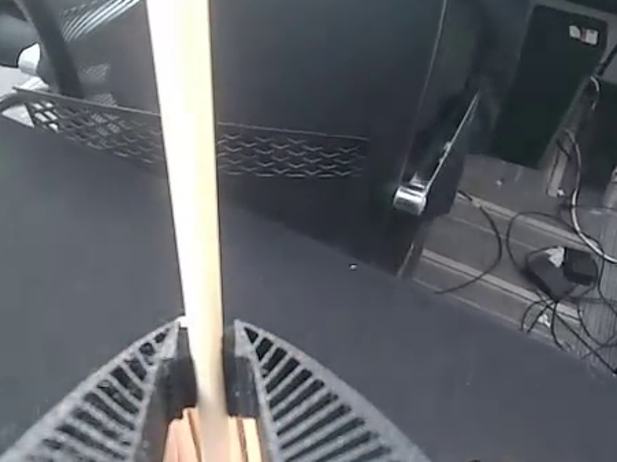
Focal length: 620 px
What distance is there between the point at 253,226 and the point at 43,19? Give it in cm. 28.4 cm
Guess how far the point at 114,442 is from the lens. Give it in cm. 9.1 cm
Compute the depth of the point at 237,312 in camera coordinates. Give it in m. 0.360 m
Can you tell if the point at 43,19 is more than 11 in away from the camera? yes
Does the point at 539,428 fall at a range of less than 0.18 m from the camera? no
